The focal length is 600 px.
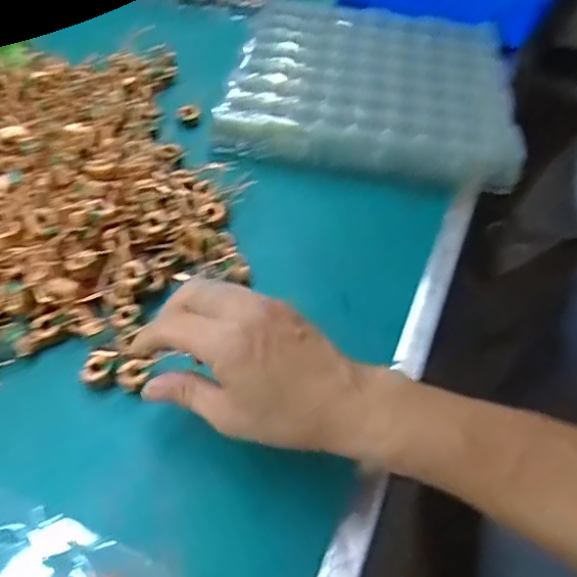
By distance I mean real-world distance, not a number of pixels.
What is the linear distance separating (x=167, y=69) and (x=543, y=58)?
2.292ft

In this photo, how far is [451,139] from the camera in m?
0.559

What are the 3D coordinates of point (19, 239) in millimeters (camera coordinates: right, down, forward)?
(-186, -34, 412)

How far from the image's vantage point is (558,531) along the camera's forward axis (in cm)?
33.5

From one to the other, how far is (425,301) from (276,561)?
217 mm

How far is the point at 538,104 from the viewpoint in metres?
1.032

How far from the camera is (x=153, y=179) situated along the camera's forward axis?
20.14 inches

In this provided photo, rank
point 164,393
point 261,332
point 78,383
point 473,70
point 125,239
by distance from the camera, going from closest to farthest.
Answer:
point 261,332 → point 164,393 → point 78,383 → point 125,239 → point 473,70

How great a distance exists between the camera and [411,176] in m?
0.559

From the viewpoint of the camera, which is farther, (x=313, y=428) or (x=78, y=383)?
(x=78, y=383)

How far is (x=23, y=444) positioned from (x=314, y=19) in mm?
564

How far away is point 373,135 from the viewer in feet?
1.865

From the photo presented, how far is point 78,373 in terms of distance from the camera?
1.301ft

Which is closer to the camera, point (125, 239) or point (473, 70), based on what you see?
point (125, 239)

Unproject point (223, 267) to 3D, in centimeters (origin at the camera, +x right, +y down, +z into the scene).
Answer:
(-5.1, -1.7, 46.2)

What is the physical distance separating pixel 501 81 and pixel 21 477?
582 millimetres

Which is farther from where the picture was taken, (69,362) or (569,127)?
(569,127)

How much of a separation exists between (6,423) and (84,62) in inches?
15.88

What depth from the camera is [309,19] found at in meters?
0.703

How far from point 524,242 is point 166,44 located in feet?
2.680

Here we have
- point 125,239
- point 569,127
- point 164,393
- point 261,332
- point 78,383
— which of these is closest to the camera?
point 261,332

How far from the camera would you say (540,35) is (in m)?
1.003

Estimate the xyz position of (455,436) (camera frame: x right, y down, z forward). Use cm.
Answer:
(8.8, 7.8, 31.6)
